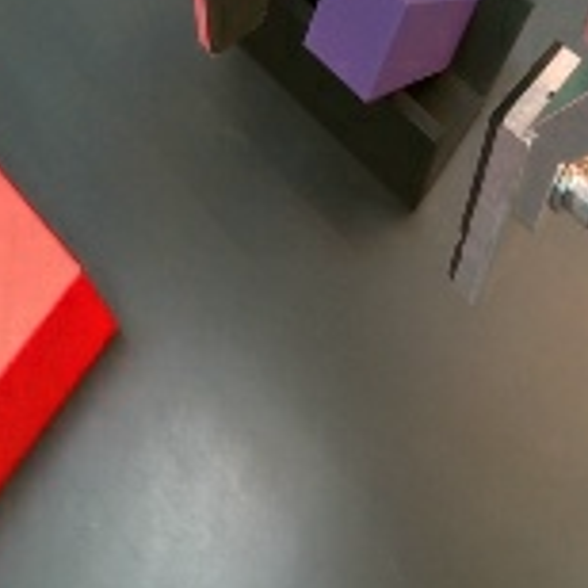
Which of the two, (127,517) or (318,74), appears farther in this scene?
(318,74)

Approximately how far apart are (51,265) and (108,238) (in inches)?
2.45

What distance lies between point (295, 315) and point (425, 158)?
7.5cm

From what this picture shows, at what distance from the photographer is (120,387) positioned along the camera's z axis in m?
0.257

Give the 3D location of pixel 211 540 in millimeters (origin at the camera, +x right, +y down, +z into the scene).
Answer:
(-32, 73, 241)

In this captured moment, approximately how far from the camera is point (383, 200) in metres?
0.280

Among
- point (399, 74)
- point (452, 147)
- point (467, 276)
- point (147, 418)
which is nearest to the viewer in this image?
point (467, 276)

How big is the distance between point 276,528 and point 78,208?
142 mm

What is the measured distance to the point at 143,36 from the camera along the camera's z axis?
305mm

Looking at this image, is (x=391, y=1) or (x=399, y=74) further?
(x=399, y=74)

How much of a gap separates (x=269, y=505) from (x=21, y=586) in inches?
3.87

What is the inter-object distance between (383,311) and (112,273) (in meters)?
0.122

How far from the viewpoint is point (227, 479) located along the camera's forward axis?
247mm

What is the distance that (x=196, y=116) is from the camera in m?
0.292

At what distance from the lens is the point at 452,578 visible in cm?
23.7

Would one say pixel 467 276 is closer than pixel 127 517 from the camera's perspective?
Yes

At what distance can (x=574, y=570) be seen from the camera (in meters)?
0.237

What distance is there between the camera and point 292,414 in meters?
0.254

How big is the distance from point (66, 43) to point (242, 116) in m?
0.097

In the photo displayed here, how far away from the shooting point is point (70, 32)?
1.002 feet

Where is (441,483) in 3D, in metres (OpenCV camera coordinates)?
(0.060, 0.058, 0.246)

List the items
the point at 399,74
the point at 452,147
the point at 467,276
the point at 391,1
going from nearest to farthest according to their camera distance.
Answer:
the point at 467,276
the point at 391,1
the point at 399,74
the point at 452,147

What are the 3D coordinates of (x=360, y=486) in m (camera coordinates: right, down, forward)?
(0.027, 0.059, 0.246)
